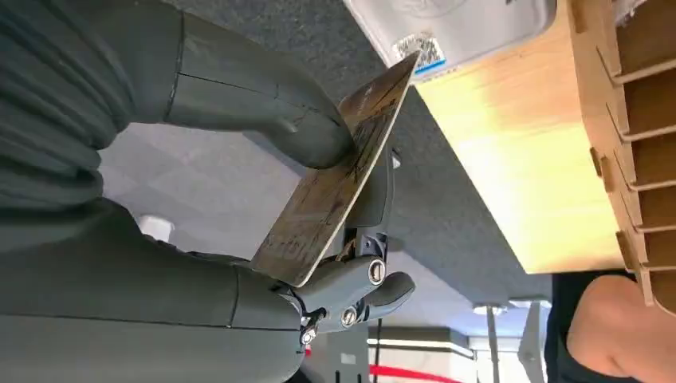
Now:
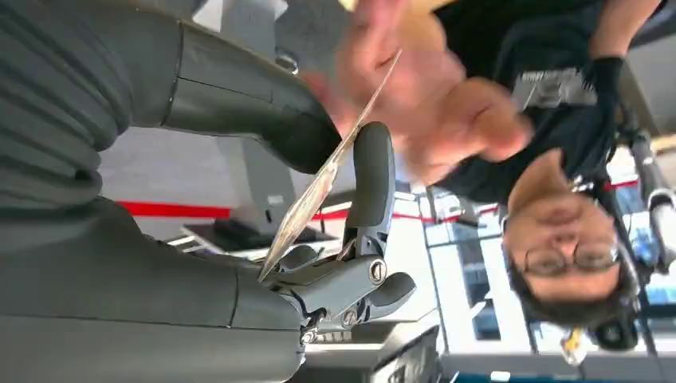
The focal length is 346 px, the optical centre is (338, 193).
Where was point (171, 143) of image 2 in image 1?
[250, 243]
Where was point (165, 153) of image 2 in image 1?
[240, 250]
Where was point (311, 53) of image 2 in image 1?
[407, 203]
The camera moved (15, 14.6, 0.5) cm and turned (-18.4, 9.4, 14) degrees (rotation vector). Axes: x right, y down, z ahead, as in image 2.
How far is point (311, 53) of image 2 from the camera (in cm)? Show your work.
In image 1: (407, 203)
Lens distortion: small
Corrected for the turn = (407, 203) rotated by (18.4, -9.4, -14) degrees = (338, 80)
Shift in x = 338 - 311 = 27 px
Pixels from centre = 338 - 338 = 0 px
Depth = (focal length * move right - pixels from centre * move ahead) / shift = (346 * 15 - 0 * 0.5) / 27 = (5190 - 0) / 27 = 5190 / 27 = 192.2 cm
